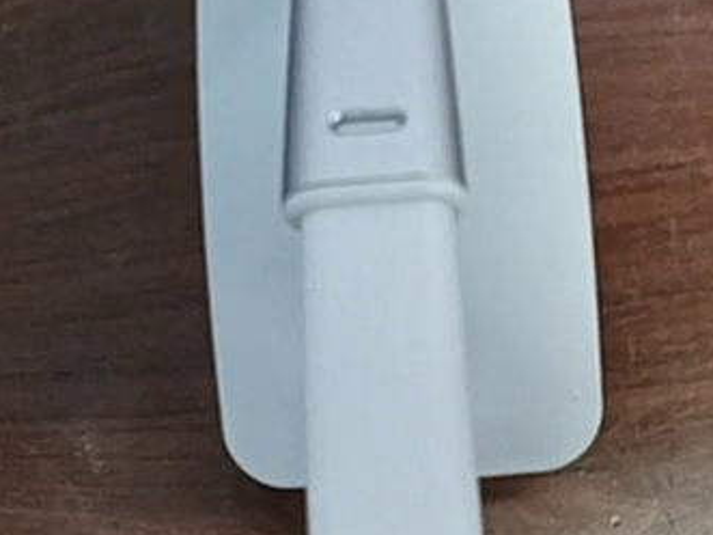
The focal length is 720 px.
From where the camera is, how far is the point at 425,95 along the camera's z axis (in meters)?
0.09

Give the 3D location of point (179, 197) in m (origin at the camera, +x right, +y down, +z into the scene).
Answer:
(-0.033, -0.013, 0.134)

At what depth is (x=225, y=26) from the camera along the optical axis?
4.89 inches

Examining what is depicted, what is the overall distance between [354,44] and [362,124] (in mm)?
12

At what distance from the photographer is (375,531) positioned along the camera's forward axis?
71 mm

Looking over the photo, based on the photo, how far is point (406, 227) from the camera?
8.0 cm

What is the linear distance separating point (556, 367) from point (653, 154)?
1.71 inches

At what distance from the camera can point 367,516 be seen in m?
0.07

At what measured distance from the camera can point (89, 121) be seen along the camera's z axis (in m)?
0.14

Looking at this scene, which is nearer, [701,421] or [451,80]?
[451,80]

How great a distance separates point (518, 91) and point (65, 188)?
0.291 feet

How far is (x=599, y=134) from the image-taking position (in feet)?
0.41

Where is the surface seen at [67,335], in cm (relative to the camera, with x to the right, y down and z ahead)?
(-5.8, 1.4, 13.8)

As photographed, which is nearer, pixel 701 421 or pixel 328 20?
pixel 328 20

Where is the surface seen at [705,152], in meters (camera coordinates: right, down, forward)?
(0.065, -0.022, 0.123)

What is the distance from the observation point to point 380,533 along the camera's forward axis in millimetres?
71

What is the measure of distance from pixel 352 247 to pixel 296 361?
4.9 centimetres

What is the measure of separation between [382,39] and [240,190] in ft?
0.15

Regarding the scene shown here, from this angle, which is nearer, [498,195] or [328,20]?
[328,20]

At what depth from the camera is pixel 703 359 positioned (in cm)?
12.4

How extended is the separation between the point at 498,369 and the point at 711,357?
42 mm
